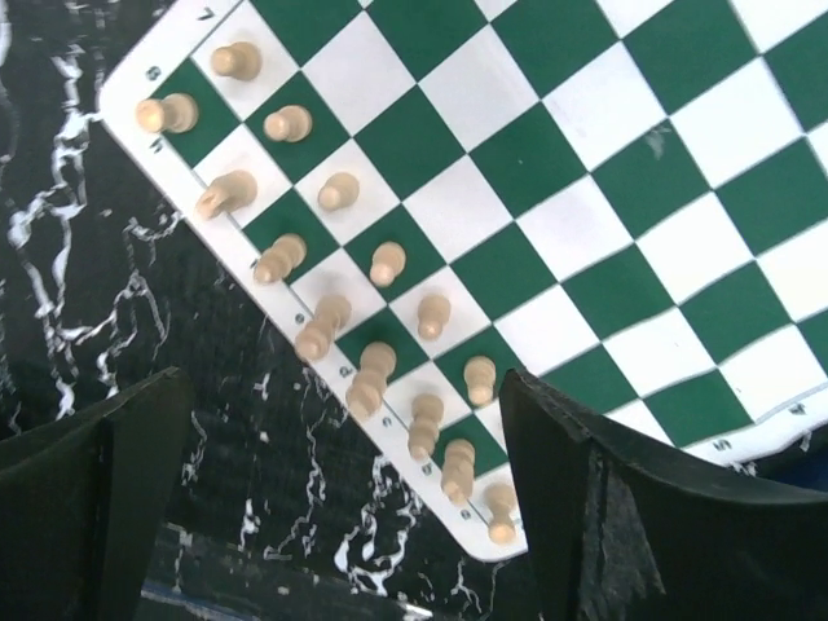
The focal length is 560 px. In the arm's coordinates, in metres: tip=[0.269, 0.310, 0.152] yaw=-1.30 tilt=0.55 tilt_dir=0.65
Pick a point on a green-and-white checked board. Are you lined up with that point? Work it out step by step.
Green-and-white checked board: pixel (631, 162)
Where the gripper would land: (413, 255)
Offset right in the image ≈ 0.092 m
Offset up in the image ≈ 0.046 m
Image right, in the arm's axes = (cos(yaw), sin(yaw)) = (cos(-1.30), sin(-1.30)) = (0.267, -0.964)
Image up, in the arm's axes = (-sin(yaw), cos(yaw)) = (0.964, 0.267)
Move = offset right × image right + offset up × image up = 0.092 × (0.267, -0.964) + 0.046 × (0.964, 0.267) = (0.069, -0.076) m
New position = tip + move = (0.269, 0.310) + (0.069, -0.076) = (0.338, 0.234) m
Distance to move = √(0.069² + (-0.076)²) = 0.103 m
Lined up (within 0.02 m)? 0.103 ≥ 0.02, so no
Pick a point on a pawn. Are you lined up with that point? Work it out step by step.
Pawn: pixel (289, 122)
Where the gripper would land: (413, 255)
Offset right in the image ≈ -0.052 m
Offset up in the image ≈ 0.061 m
Image right, in the arm's axes = (cos(yaw), sin(yaw)) = (cos(-1.30), sin(-1.30)) = (0.267, -0.964)
Image up, in the arm's axes = (-sin(yaw), cos(yaw)) = (0.964, 0.267)
Move = offset right × image right + offset up × image up = -0.052 × (0.267, -0.964) + 0.061 × (0.964, 0.267) = (0.045, 0.066) m
New position = tip + move = (0.269, 0.310) + (0.045, 0.066) = (0.314, 0.376) m
Distance to move = √(0.045² + 0.066²) = 0.080 m
Lined up (within 0.02 m)? 0.080 ≥ 0.02, so no
